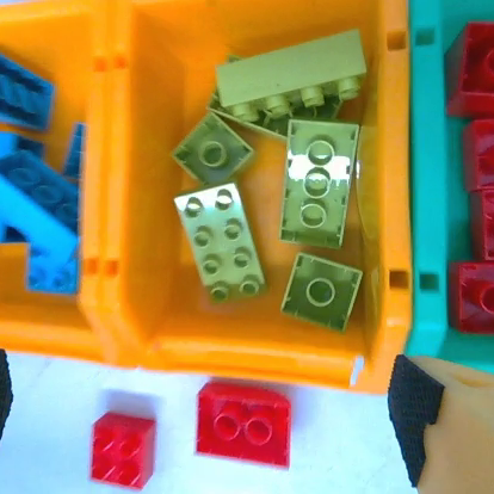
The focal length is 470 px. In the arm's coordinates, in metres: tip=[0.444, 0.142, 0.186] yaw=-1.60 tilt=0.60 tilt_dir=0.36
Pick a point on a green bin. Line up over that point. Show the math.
Green bin: at (425, 160)
Going straight down, the gripper lands at: (273, 295)
Error right in the image ≈ 0.061 m
Error up in the image ≈ 0.057 m
Image right, in the arm's axes = (cos(yaw), sin(yaw)) = (cos(-1.60), sin(-1.60)) = (-0.029, -1.000)
Image up, in the arm's axes = (-sin(yaw), cos(yaw)) = (1.000, -0.029)
Move = error right · image right + error up · image up = 0.061 · (-0.029, -1.000) + 0.057 · (1.000, -0.029) = (0.055, -0.063) m
Target = tip + move = (0.444, 0.142) + (0.055, -0.063) = (0.499, 0.079) m
Distance to move = √(0.055² + (-0.063)²) = 0.084 m
Lined up before moving (within 0.02 m)? 0.084 ≥ 0.02, so no
